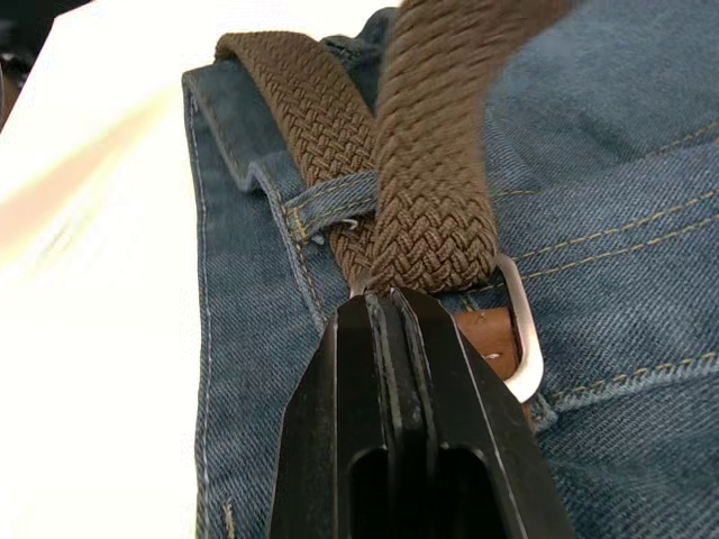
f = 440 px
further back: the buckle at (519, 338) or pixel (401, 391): The buckle at (519, 338).
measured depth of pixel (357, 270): 108 millimeters.
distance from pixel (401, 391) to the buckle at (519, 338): 36 millimeters.
